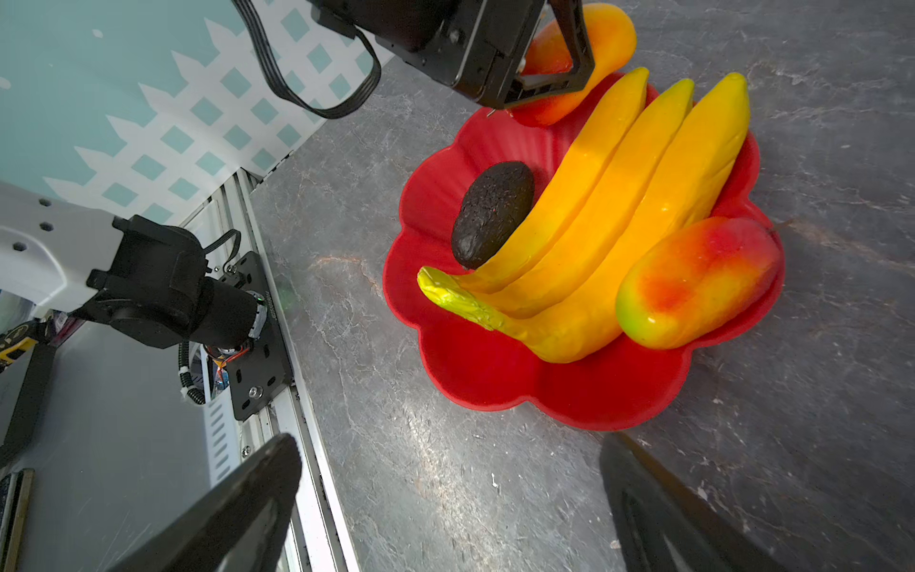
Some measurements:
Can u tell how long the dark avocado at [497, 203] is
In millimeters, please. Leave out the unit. 88
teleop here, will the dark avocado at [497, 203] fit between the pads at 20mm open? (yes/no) no
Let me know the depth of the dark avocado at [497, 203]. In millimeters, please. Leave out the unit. 249
